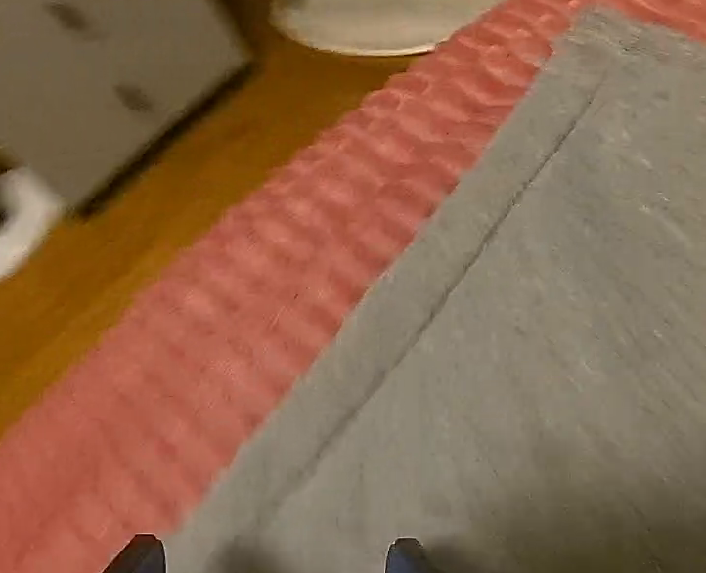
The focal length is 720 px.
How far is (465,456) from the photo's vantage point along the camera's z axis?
0.19 m

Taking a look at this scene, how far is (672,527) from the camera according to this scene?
15.8 cm

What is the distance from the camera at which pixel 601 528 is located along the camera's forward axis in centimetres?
16.3

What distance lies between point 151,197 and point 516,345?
1.08 m

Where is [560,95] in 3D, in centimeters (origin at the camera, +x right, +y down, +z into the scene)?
(7.5, -6.9, 25.0)

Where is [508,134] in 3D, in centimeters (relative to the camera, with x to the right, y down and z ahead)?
(5.5, -5.3, 24.8)

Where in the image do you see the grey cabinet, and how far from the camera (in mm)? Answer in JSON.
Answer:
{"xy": [57, 22], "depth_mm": 988}

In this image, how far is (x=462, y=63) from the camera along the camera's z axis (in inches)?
12.21

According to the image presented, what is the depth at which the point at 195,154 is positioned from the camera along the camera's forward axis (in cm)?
121.9

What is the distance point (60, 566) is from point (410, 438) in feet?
0.46

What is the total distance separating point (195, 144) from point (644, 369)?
1.14 metres

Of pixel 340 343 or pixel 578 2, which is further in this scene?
pixel 578 2

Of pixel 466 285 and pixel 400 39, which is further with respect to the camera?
pixel 400 39

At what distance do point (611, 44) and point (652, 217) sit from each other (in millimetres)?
86

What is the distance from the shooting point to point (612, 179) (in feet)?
0.72

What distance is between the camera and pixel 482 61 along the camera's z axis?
305 millimetres

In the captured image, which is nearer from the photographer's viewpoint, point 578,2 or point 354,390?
point 354,390

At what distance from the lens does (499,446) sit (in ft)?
0.61
